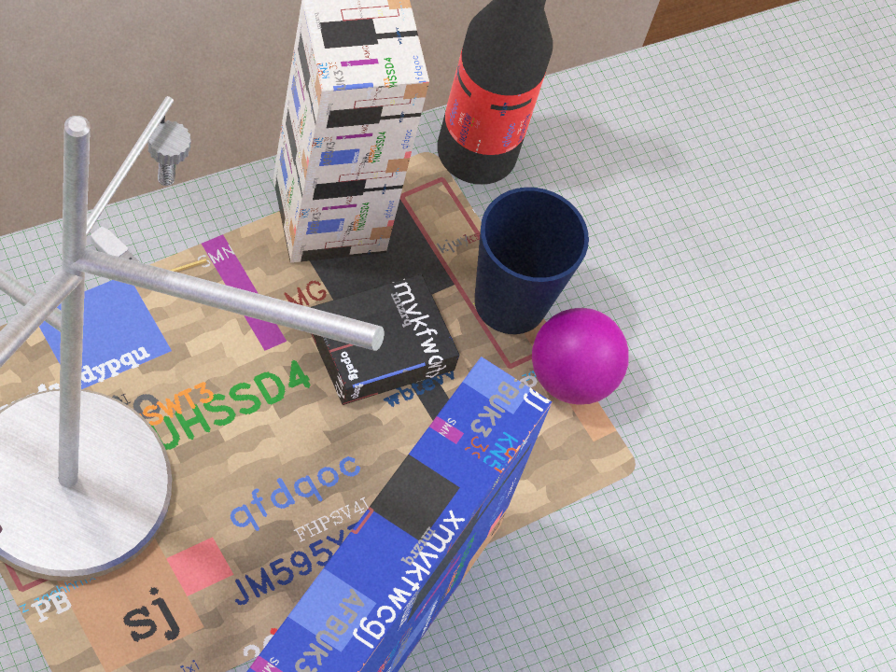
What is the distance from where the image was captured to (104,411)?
1578mm

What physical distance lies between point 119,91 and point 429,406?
28.33 inches

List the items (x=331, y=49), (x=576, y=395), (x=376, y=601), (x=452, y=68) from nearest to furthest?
(x=376, y=601)
(x=331, y=49)
(x=576, y=395)
(x=452, y=68)

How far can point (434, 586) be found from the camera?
56.46 inches

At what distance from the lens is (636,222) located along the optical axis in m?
1.730

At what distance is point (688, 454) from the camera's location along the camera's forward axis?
1.645 m

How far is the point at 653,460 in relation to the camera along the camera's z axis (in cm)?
163.8

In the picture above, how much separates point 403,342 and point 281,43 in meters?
0.721

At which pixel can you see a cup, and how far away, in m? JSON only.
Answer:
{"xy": [526, 248], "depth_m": 1.666}

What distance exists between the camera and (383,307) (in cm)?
163.5

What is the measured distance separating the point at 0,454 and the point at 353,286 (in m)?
0.278

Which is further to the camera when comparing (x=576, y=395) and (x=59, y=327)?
(x=576, y=395)

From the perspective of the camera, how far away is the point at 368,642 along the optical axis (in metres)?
1.340

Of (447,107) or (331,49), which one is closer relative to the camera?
(331,49)

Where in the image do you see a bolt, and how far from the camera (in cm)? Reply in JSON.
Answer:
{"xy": [169, 149], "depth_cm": 133.7}

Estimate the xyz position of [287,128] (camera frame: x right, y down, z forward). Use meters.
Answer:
(-0.110, -0.142, 1.620)

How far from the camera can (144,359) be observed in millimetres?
1616

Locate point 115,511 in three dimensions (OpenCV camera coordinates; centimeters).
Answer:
(-21.7, 11.5, 154.4)

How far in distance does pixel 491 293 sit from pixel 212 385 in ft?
0.658
